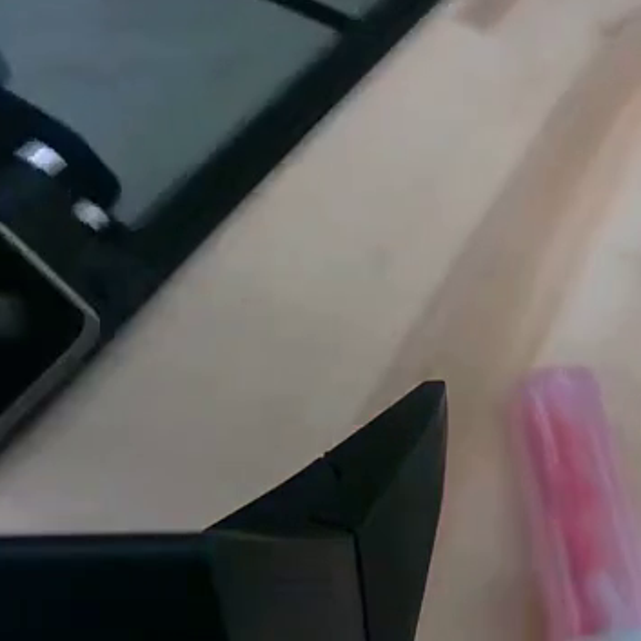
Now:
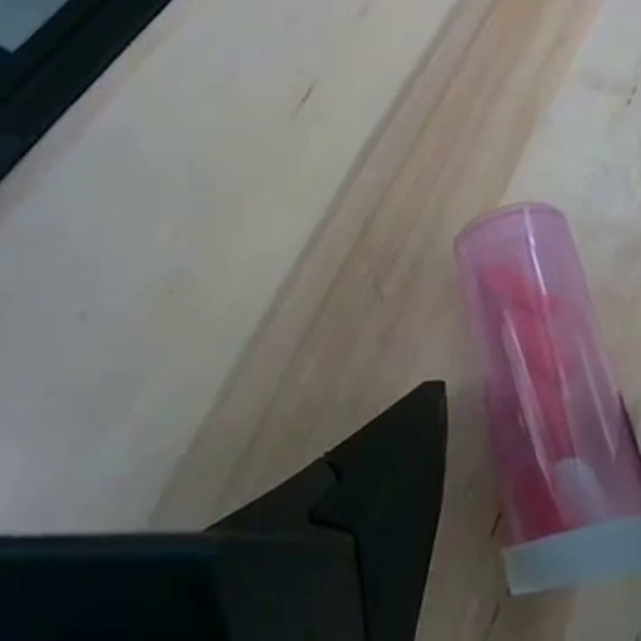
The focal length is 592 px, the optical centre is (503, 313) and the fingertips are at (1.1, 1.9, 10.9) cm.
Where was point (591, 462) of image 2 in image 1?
[612, 575]
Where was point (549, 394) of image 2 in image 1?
[584, 521]
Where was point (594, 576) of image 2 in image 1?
out of view
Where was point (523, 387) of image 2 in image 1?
[558, 516]
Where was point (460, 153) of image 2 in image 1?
[508, 308]
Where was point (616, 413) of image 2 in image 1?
[635, 543]
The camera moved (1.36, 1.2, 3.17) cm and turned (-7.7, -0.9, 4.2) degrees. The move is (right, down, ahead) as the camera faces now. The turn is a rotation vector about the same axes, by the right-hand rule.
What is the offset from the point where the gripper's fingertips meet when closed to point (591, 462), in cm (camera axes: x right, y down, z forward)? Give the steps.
Same point in image 1: (612, 575)
Lens distortion: small
Without the rotation = (612, 575) rotated by (7.7, 0.9, -4.2) degrees = (632, 477)
Shift in x = 632 − 591 = 41 px
Pixels from centre = 632 − 503 = 129 px
Depth = (focal length × move right − pixels from centre × move ahead) ÷ shift = (592 × 1.36 − 129 × 3.17) ÷ 41 = (805.12 − 408.93) ÷ 41 = 396.19 ÷ 41 = 9.7 cm
Right of the camera = (x − centre x) × depth ÷ focal length = (591 − 503) × 9.7 ÷ 592 = 1.4 cm
Down from the camera = (y − centre y) × depth ÷ focal length = (462 − 313) × 9.7 ÷ 592 = 2.4 cm
From the fingertips = (right, down, depth) − fingertips = (1.4, 2.4, 9.7) − (1.1, 1.9, 10.9) = (0.3, 0.5, -1.2) cm
Between the fingers? yes
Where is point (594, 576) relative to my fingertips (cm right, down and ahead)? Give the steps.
Same point in image 1: out of view, so can't triangulate
Depth ≈ 9.2 cm
Right of the camera = (x − centre x) × depth ÷ focal length = (594 − 503) × 9.2 ÷ 592 = 1.4 cm
Down from the camera = (y − centre y) × depth ÷ focal length = (576 − 313) × 9.2 ÷ 592 = 4.1 cm
From the fingertips = (right, down, depth) − fingertips = (1.4, 4.1, 9.2) − (1.1, 1.9, 10.9) = (0.3, 2.2, -1.7) cm
Between the fingers? maybe
